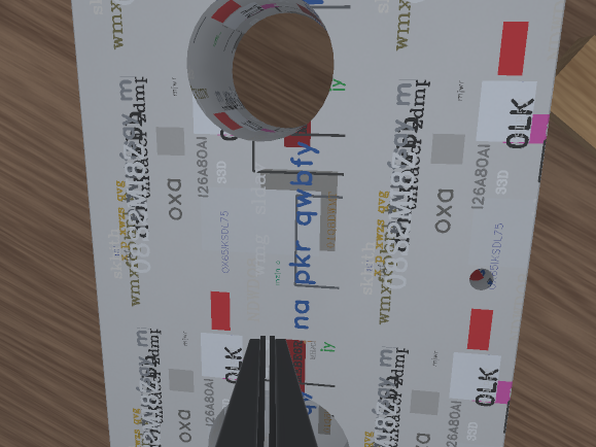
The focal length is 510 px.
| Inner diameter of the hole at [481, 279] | 0.6 centimeters |
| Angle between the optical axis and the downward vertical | 16° |
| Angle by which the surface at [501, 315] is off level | 0° |
